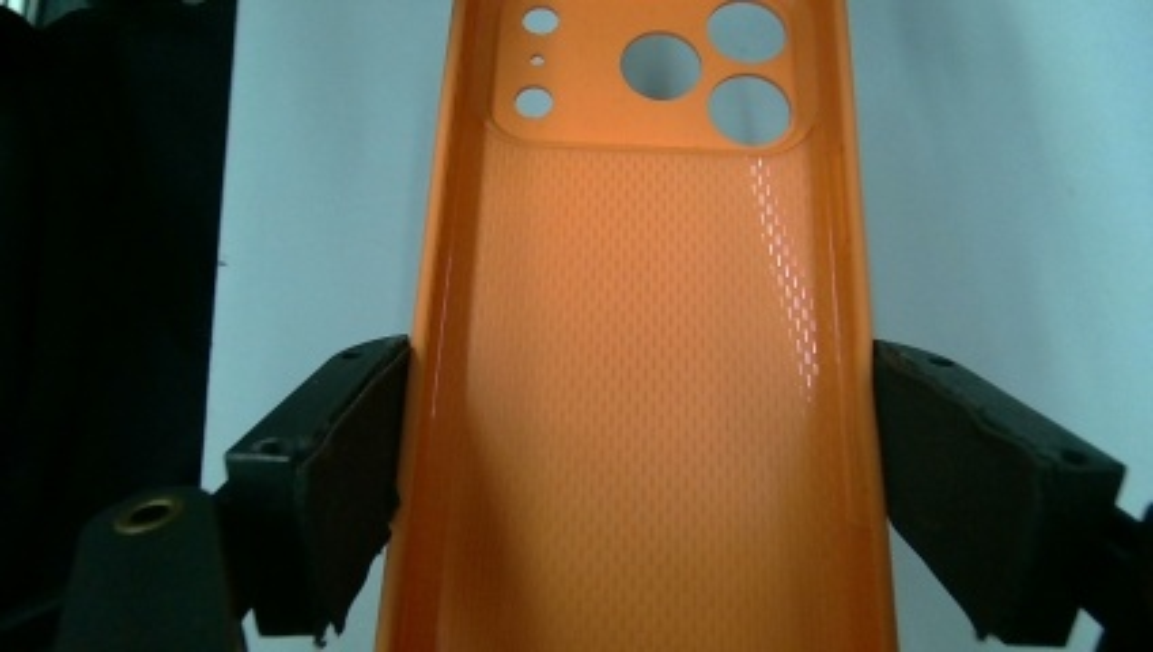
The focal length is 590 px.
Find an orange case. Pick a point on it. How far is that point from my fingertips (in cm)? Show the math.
Where the fingertips would meet: at (622, 360), depth ≈ 11.2 cm
Orange case: at (643, 509), depth ≈ 8.3 cm
Ahead = object depth − fingertip depth = 8.3 − 11.2 = -2.9 cm
Right of the fingertips ≈ 0.1 cm
Down from the fingertips ≈ 1.9 cm
Total distance = √(ahead² + right² + down²) = √((-2.9)² + 0.1² + 1.9²) = 3.5 cm
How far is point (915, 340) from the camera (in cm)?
16.4
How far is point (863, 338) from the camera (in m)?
0.083
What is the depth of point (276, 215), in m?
0.183
